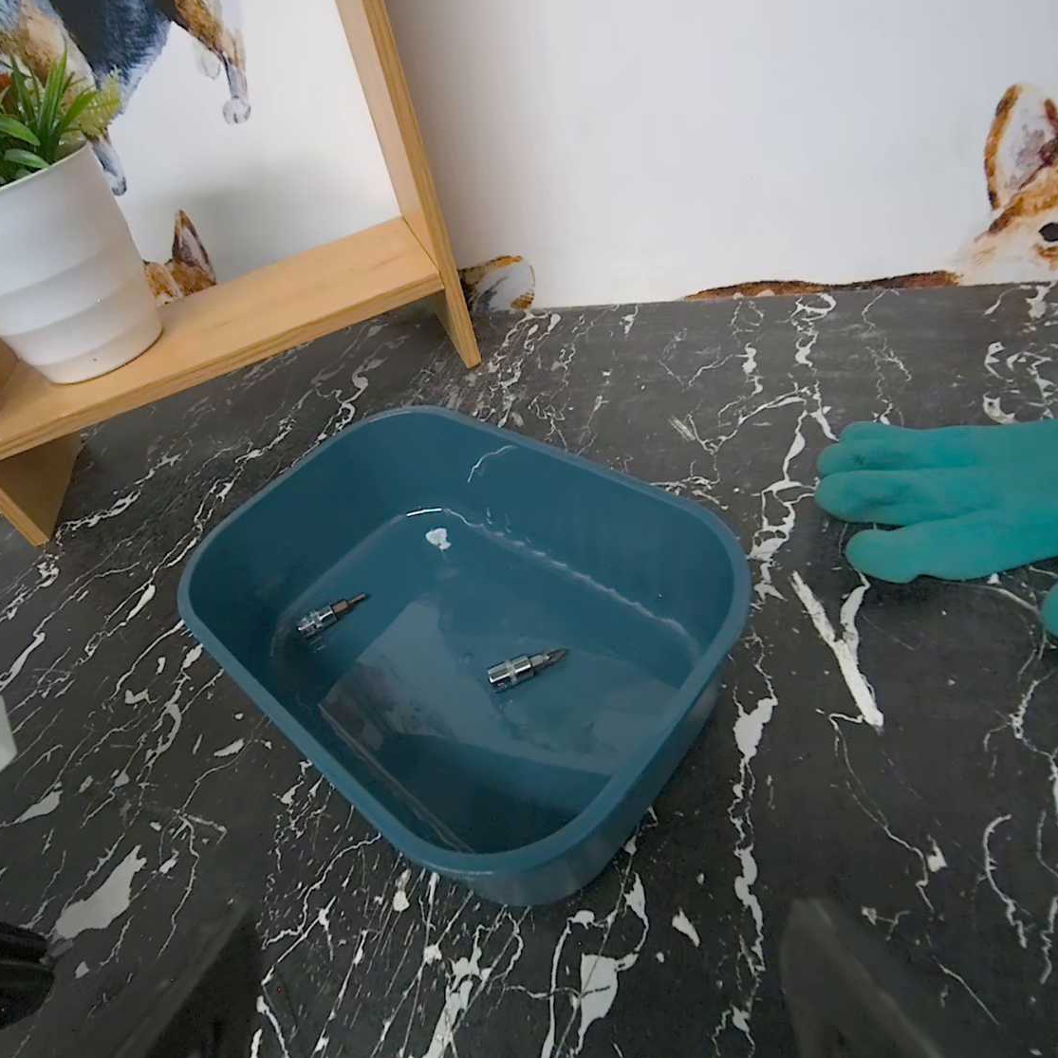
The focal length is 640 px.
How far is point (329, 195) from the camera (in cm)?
59.8
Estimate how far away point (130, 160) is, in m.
0.650
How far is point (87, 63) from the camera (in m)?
0.595
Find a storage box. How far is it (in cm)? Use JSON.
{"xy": [528, 866], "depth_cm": 18.2}
